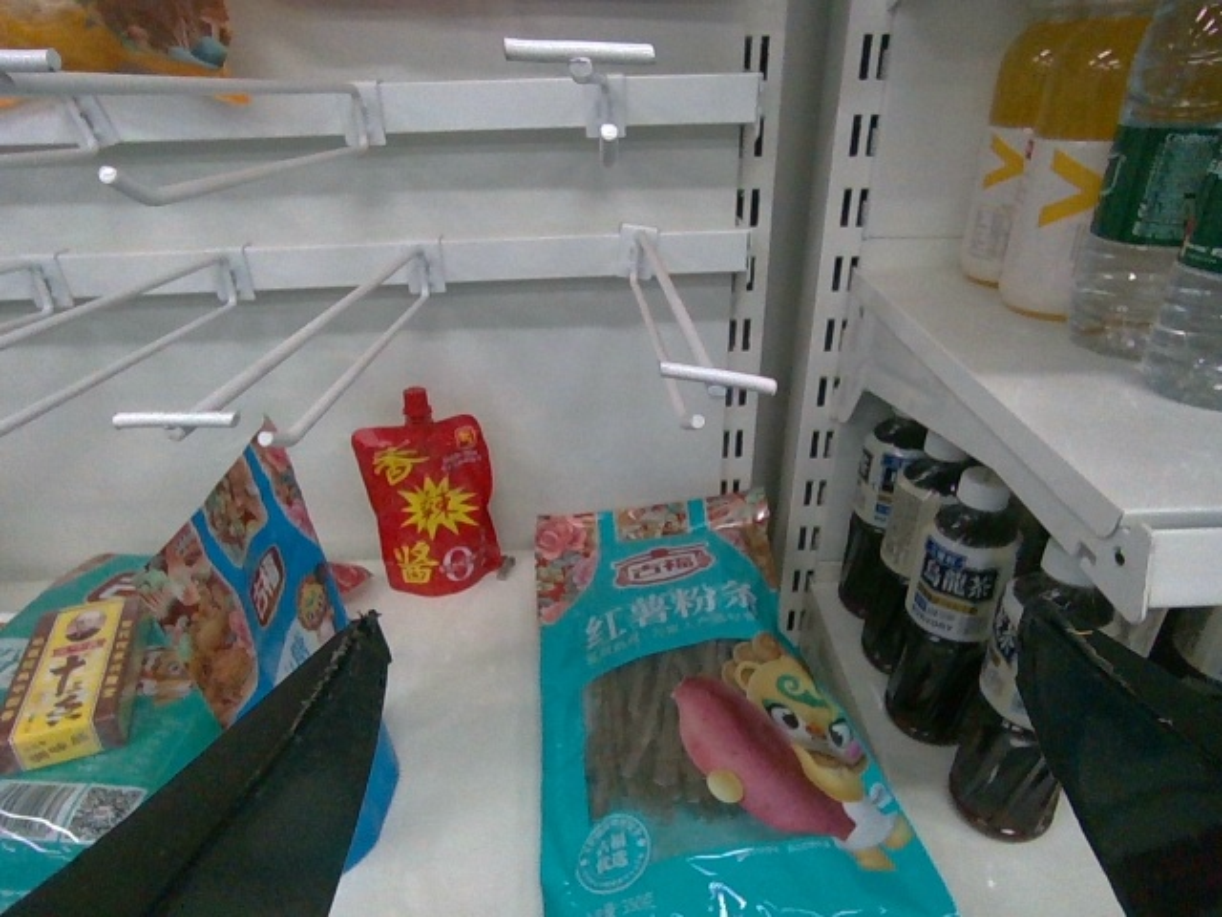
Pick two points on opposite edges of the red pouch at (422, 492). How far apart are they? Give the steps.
True size ≈ 9.4 cm
Endpoints: (373, 506), (491, 474)
Size in the image = sqrt((491 - 373)^2 + (506 - 474)^2) = 122 px
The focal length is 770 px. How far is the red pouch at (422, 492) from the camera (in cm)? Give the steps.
Depth = focal length * true size / size in the image = 770 * 9.4 / 122 = 59.3 cm
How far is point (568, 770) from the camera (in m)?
0.46
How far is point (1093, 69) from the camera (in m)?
0.41
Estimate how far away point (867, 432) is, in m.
0.66
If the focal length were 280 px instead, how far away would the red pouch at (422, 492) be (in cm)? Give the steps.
Depth = focal length * true size / size in the image = 280 * 9.4 / 122 = 21.6 cm
